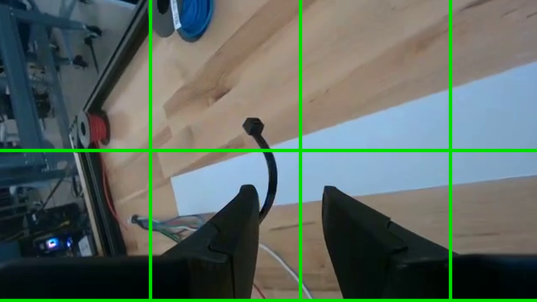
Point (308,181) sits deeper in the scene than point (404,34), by 5.8 cm.
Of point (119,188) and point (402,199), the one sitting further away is point (119,188).
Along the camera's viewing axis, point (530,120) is 13.2 cm out.
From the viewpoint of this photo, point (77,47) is 296.6 cm away.
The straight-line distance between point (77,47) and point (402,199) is 371.4 cm.
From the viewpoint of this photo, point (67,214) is 335.0 cm away.
